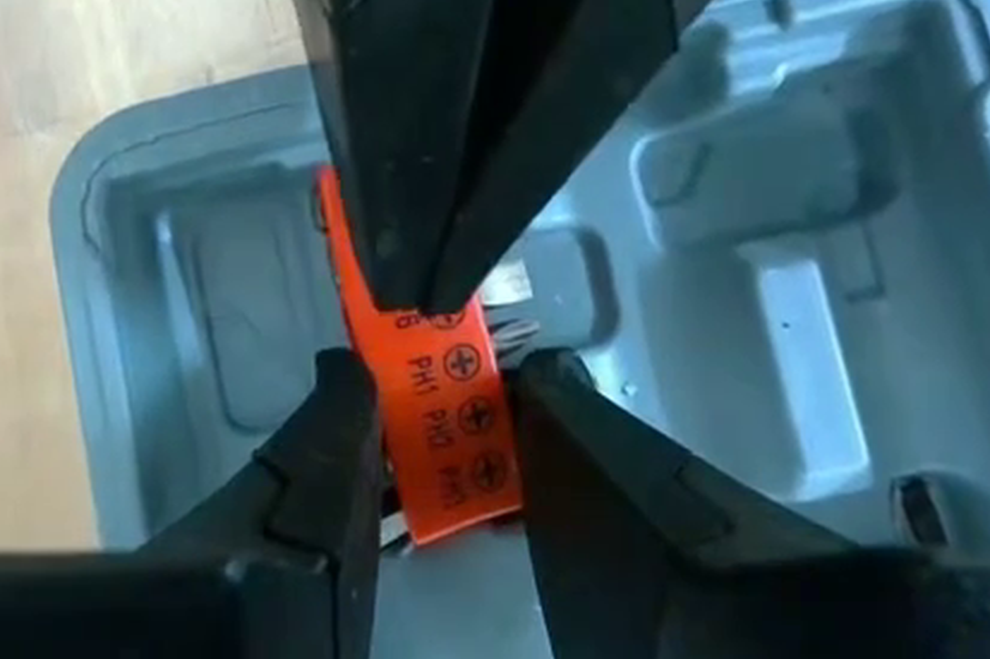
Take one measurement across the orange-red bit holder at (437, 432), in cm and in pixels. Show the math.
Physical size ≈ 1.6 cm
Edge pixels: (363, 359), (485, 323)
Size in the image = √((485 − 363)² + (359 − 323)²) = 127 px
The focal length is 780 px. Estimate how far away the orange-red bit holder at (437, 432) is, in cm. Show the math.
Distance = focal length × physical size ÷ size in the image = 780 × 1.6 ÷ 127 = 9.8 cm
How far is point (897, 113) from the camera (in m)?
0.108
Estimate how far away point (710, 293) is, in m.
0.108
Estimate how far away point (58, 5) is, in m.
0.120
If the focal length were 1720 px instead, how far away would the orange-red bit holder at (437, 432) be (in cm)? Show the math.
Distance = focal length × physical size ÷ size in the image = 1720 × 1.6 ÷ 127 = 21.7 cm
